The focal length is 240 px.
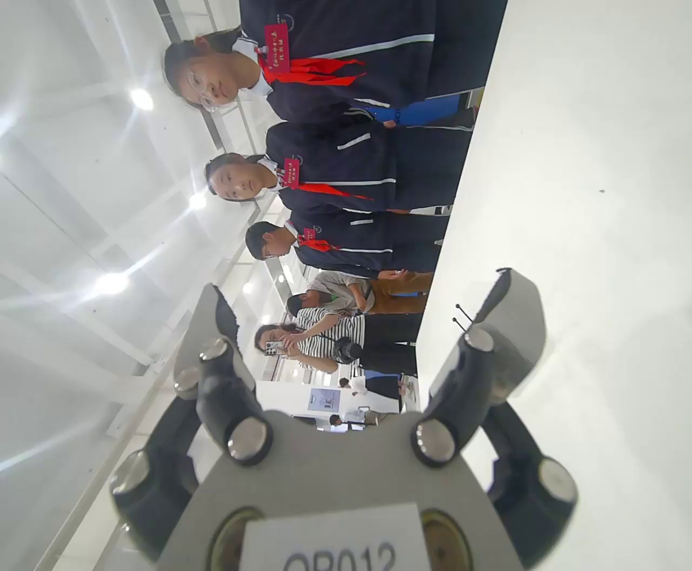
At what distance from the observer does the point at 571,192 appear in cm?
21.0

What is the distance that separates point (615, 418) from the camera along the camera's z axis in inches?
6.59

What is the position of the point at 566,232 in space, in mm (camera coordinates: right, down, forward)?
(181, -31, 214)

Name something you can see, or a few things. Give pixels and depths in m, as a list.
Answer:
- white table (596, 190): 0.187 m

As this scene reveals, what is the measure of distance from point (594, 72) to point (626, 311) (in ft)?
0.611

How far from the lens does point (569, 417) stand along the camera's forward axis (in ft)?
0.680

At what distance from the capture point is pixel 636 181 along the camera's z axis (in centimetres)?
15.8

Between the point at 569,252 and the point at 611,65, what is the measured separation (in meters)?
0.141

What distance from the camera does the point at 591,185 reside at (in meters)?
0.190

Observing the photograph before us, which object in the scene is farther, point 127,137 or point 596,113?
point 127,137

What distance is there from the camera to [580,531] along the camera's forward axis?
0.192 meters

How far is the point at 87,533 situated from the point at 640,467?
392.7 centimetres

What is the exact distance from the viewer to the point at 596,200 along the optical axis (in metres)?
0.187

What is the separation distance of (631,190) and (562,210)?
5.6 cm

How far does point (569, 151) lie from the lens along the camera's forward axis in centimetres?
21.3

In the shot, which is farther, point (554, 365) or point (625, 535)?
point (554, 365)

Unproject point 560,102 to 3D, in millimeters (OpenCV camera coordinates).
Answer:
(183, -153, 224)

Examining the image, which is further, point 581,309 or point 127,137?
point 127,137
